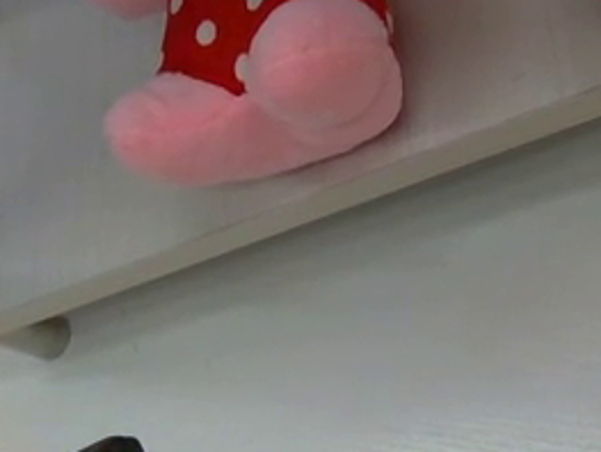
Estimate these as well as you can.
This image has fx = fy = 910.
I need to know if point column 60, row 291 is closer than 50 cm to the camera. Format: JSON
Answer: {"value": true}
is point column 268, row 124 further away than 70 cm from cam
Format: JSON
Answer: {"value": false}
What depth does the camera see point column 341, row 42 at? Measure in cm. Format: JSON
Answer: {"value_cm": 25.6}
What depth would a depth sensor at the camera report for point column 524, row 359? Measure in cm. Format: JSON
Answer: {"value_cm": 32.5}
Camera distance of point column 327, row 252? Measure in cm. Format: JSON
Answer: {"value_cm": 39.8}
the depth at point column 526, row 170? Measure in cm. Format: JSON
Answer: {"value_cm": 35.6}
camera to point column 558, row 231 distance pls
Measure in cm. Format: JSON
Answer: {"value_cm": 33.7}
